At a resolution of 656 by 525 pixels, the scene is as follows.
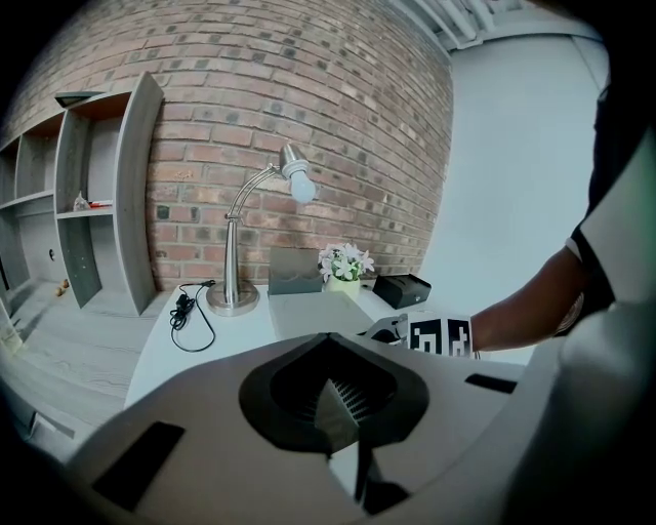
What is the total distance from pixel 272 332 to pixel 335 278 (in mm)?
274

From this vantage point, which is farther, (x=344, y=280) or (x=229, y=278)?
(x=344, y=280)

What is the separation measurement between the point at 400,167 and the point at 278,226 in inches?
23.81

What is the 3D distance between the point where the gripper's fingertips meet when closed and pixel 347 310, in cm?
32.4

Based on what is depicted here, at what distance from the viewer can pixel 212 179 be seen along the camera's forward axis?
352mm

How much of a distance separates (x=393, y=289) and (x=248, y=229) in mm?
555

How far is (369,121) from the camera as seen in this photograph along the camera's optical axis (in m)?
0.473

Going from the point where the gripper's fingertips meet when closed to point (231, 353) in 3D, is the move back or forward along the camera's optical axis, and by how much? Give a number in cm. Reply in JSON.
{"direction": "forward", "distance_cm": 15.0}

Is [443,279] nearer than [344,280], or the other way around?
[344,280]

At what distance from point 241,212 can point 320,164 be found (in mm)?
299

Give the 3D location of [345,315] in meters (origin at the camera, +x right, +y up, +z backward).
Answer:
(0.054, -0.147, -0.394)

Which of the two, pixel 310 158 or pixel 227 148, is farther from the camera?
pixel 310 158

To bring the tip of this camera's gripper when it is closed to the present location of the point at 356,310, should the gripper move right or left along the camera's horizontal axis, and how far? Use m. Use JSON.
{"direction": "right", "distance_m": 0.079}

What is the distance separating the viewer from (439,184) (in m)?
0.791

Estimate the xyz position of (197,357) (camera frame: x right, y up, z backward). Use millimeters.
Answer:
(-251, -191, -221)

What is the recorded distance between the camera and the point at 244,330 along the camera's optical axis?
326 mm

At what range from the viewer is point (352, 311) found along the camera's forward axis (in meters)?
0.415

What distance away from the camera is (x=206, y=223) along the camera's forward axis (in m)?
0.386

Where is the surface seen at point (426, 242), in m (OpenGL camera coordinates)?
(0.679, 0.116, -0.928)

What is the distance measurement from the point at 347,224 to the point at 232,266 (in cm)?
43.8

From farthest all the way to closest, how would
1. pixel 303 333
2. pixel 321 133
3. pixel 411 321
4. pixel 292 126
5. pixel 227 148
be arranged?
pixel 321 133 > pixel 292 126 > pixel 227 148 > pixel 303 333 > pixel 411 321

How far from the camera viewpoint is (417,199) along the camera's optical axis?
0.741 metres

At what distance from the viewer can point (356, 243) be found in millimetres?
659

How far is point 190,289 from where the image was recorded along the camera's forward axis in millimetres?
393

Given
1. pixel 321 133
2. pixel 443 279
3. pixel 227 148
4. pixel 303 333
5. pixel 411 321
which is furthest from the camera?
pixel 443 279

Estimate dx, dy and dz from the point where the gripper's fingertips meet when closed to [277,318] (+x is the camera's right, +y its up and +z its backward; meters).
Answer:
(-0.118, -0.080, -0.221)
